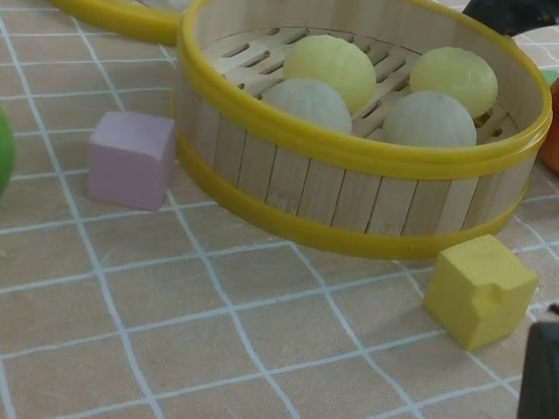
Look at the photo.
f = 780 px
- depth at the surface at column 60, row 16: 556 mm.
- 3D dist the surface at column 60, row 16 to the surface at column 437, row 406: 386 mm.
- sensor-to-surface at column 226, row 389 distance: 314 mm.
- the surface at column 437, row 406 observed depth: 323 mm.
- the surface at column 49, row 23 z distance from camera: 543 mm.
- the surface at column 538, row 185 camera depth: 479 mm.
